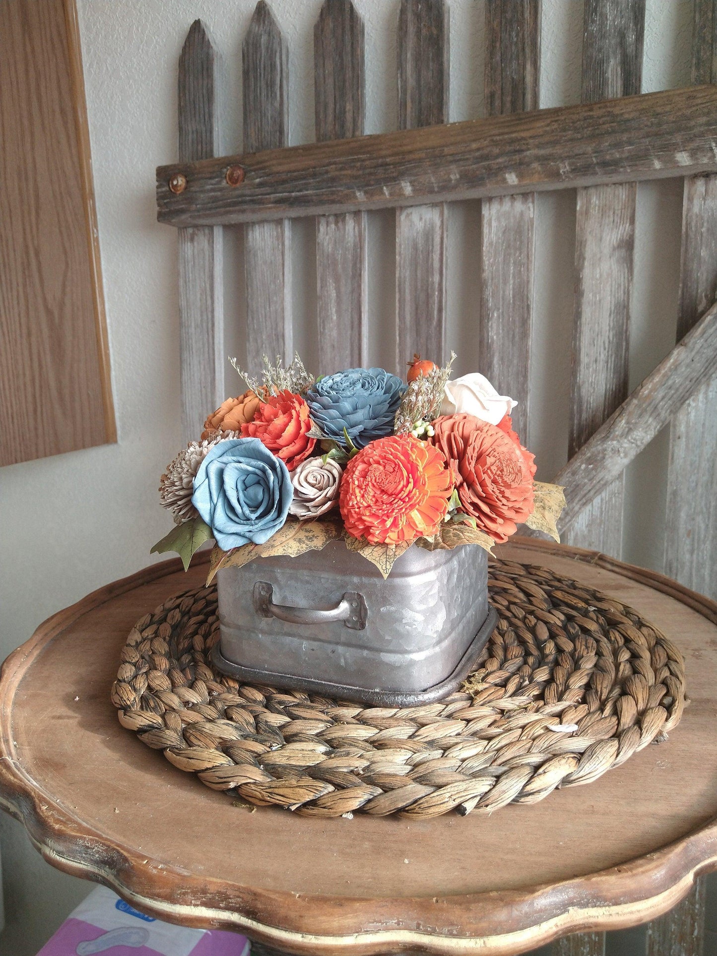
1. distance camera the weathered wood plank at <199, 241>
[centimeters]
111.5
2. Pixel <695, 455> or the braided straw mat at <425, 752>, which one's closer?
braided straw mat at <425, 752>
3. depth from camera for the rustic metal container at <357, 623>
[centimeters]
58.1
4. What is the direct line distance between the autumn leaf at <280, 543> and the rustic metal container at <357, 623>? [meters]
0.071
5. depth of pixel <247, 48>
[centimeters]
105.4
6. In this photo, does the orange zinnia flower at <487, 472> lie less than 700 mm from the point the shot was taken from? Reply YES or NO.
YES
